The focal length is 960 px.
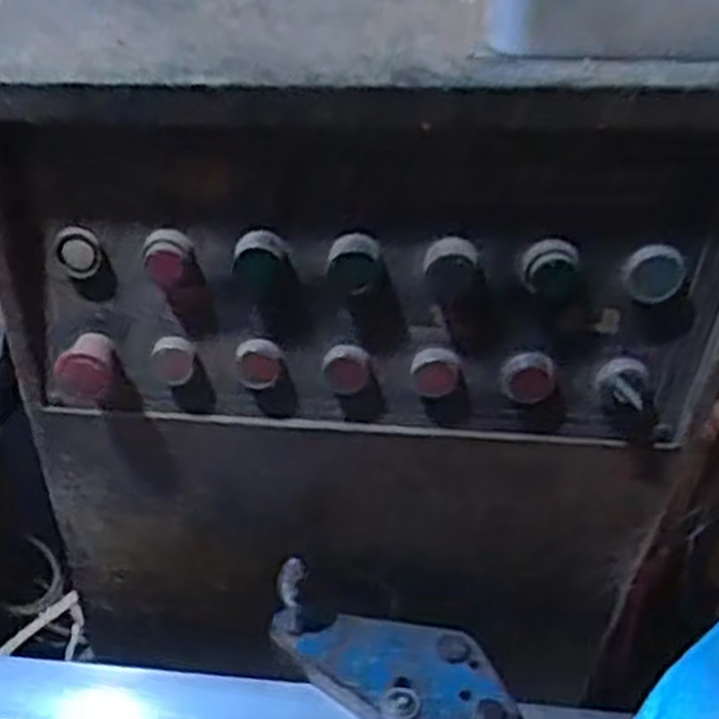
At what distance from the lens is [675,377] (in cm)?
62.7

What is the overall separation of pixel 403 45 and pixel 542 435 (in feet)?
0.840

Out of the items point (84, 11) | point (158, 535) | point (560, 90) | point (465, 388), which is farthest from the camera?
point (158, 535)

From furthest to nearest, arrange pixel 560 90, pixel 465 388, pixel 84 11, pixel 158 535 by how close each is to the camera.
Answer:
pixel 158 535 → pixel 465 388 → pixel 84 11 → pixel 560 90

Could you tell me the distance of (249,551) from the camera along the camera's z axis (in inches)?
28.94

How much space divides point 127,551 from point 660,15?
494 millimetres

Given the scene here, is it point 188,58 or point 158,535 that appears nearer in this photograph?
point 188,58

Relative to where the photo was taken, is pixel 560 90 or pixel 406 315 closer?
pixel 560 90

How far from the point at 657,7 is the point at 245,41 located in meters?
0.197

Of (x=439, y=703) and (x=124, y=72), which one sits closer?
(x=124, y=72)

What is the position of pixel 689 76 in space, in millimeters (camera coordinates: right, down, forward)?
(148, -126, 516)

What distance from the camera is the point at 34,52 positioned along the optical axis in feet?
1.760

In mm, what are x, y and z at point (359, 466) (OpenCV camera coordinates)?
(-1, 75, 677)

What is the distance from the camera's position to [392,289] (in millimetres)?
600

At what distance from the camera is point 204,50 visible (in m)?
0.534

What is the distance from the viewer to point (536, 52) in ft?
1.734

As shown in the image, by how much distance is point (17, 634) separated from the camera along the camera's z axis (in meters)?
1.117

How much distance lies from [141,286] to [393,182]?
0.541ft

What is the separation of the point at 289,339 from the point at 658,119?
0.757 feet

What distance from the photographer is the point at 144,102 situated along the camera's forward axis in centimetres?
51.5

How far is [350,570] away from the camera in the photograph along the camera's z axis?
2.439 feet

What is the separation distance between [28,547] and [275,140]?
0.833m

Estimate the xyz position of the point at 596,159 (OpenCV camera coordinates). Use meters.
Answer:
(0.116, -0.096, 0.550)
